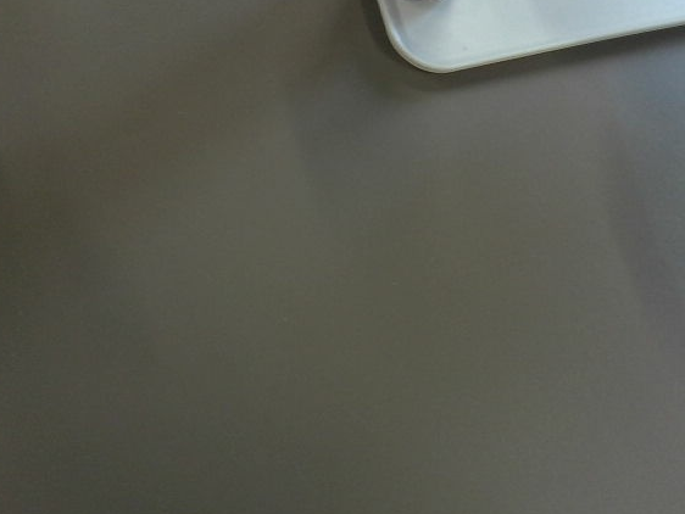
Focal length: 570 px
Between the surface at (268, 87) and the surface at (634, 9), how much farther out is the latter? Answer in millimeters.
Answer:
54
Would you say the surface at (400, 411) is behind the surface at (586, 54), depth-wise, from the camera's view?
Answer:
No
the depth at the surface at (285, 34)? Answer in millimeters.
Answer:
349
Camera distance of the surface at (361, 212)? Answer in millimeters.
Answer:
345
